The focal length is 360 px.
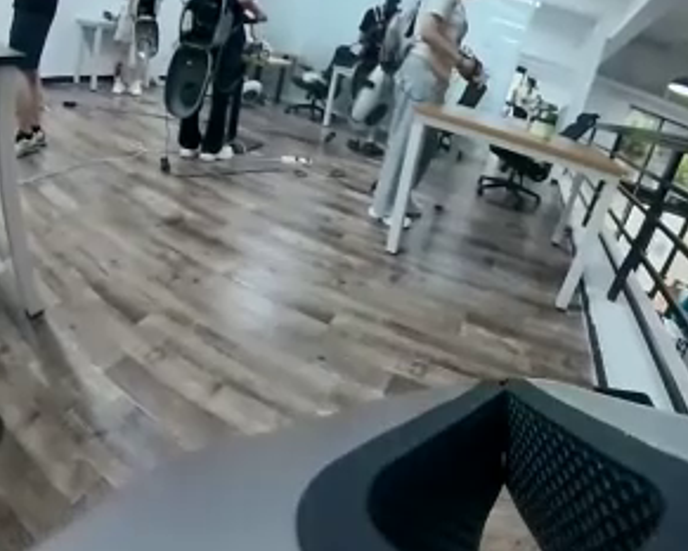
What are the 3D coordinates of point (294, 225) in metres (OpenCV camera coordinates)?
(-0.263, -0.254, 1.988)

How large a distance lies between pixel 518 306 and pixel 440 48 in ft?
4.535

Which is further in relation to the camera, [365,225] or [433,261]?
[365,225]

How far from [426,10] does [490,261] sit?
1444 mm

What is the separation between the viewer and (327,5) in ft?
14.937

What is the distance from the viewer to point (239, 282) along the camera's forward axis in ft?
4.982

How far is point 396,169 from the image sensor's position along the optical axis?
6.597 feet

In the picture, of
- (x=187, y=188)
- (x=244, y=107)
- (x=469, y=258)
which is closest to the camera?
(x=469, y=258)

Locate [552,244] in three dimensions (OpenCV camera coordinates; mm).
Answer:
(1446, -180, 2248)

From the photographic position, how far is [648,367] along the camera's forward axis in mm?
1035

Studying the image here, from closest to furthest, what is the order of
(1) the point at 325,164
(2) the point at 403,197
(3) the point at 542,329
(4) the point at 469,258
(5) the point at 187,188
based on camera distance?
(3) the point at 542,329 < (2) the point at 403,197 < (4) the point at 469,258 < (5) the point at 187,188 < (1) the point at 325,164

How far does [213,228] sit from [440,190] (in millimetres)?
1845

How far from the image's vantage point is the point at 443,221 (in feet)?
7.695

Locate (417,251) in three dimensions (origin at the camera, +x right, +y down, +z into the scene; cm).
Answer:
(38.1, -12.1, 192.2)

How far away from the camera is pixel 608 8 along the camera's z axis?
2.866 metres

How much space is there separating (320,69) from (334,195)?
137.55 inches

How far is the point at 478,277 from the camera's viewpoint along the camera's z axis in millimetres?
1760

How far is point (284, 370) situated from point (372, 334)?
0.339m

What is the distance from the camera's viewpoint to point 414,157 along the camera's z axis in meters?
1.570

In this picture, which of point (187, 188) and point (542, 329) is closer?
point (542, 329)

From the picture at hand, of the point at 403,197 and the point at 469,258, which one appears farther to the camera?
the point at 469,258

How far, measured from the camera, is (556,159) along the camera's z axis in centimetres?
123.7

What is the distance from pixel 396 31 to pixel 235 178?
136.5cm
